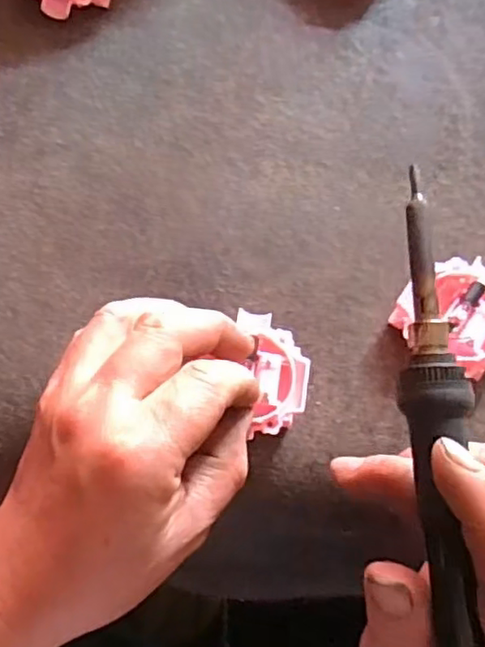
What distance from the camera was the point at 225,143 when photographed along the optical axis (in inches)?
12.46

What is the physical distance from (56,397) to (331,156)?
0.182 meters

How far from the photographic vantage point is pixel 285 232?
12.15 inches

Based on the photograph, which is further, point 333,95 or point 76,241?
point 333,95

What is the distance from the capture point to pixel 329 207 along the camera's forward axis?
1.029ft

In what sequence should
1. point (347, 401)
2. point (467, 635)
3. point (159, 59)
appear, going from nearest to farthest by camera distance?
point (467, 635) → point (347, 401) → point (159, 59)

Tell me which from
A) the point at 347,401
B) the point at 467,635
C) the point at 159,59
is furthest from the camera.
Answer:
the point at 159,59

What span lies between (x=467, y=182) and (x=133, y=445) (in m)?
0.222

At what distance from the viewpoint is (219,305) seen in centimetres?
29.5

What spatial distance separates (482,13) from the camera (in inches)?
13.92

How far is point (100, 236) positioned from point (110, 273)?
0.064 ft

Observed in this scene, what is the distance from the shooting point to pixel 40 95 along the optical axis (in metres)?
0.314

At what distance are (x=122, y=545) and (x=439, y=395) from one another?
0.115 meters

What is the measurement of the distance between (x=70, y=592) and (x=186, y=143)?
0.695 feet

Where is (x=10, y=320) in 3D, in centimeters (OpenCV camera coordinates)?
(-10.8, -0.1, 28.2)

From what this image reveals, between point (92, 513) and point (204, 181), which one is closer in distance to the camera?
point (92, 513)

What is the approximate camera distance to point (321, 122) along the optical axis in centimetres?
32.5

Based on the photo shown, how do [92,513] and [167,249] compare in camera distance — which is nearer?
[92,513]

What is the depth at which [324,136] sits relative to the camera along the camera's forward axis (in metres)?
0.323

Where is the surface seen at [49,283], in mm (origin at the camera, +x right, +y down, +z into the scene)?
(-91, -19, 289)

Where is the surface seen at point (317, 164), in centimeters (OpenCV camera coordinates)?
(3.5, -7.8, 31.9)

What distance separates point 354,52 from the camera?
0.339 metres
